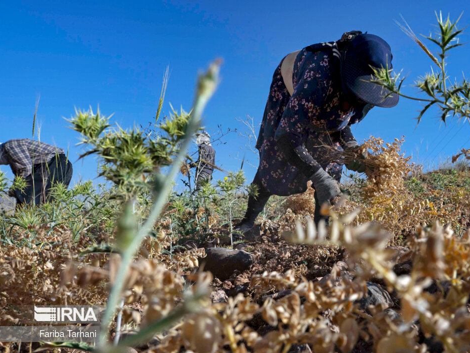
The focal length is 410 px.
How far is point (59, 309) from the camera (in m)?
0.831
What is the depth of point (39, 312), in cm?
83.4
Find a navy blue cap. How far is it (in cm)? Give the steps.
Position in the image: (363, 71)
Edge pixels: (359, 35), (376, 105)
Size in the image = √((376 − 359)² + (105 − 35)²) = 72 px
Real size ≈ 29.1 cm
Distance from the camera = focal length × real size / size in the image = 410 × 29.1 / 72 = 165.7 cm
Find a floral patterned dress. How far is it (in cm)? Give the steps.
Position in the image: (301, 121)
Edge pixels: (276, 194), (327, 50)
Size in the image = √((327 − 276)² + (194 − 50)²) = 153 px
Real size ≈ 69.6 cm
Distance from the camera = focal length × real size / size in the image = 410 × 69.6 / 153 = 186.5 cm
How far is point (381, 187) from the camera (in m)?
1.442
